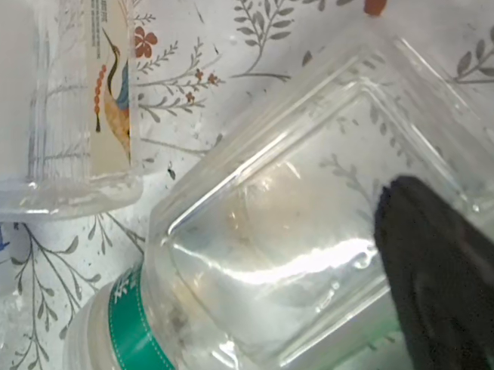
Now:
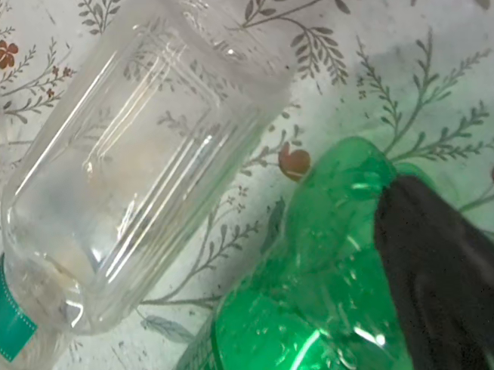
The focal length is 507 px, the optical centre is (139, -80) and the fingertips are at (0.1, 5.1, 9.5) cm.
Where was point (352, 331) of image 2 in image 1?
out of view
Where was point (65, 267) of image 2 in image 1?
[215, 313]
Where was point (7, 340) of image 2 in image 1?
[134, 364]
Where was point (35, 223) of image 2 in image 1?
[184, 252]
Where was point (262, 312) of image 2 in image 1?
out of view
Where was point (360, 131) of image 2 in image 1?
out of view
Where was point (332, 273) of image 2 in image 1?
out of view
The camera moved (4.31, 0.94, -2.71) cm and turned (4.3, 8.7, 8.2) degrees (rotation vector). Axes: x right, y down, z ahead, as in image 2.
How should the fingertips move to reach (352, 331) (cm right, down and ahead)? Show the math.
In image 1: out of view, so can't triangulate
Depth: about 12.9 cm
Right of the camera: about 5.4 cm
Down from the camera: about 9.8 cm
Offset = (right, down, depth) - fingertips = (5.4, 9.8, 12.9) - (0.1, 5.1, 9.5) = (5.3, 4.7, 3.4) cm
Between the fingers? no
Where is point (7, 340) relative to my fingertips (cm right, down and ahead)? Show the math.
In image 1: (134, 364)
Lens distortion: small
Corrected for the turn = (134, 364) rotated by (-4.3, -8.7, -8.2) degrees = (125, 439)
Parallax in x = 125 - 7 = 118 px
Pixels from centre = 125 - 139 = -14 px
Depth = (focal length * move right - pixels from centre * move ahead) / parallax = (507 * 4.31 - (-14) * (-2.71)) / 118 = (2185.17 - 37.94) / 118 = 2147.23 / 118 = 18.2 cm
Right of the camera: about -4.8 cm
Down from the camera: about 14.1 cm
Offset = (right, down, depth) - fingertips = (-4.8, 14.1, 18.2) - (0.1, 5.1, 9.5) = (-4.9, 9.0, 8.7) cm
Between the fingers? no
